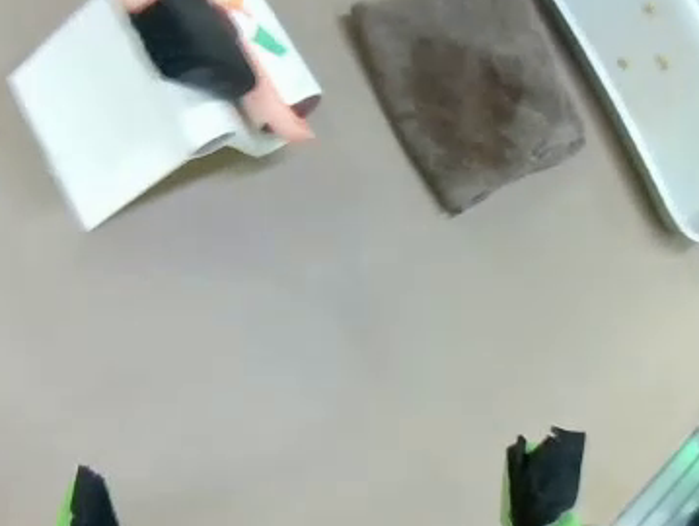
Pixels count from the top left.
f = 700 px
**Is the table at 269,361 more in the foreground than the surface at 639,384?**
Yes

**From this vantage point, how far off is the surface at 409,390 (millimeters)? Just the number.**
440

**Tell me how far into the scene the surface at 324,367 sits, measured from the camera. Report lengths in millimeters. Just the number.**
417

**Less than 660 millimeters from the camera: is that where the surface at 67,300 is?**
Yes

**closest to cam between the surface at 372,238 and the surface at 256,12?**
surface at 256,12

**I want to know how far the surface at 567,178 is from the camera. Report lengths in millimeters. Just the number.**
550

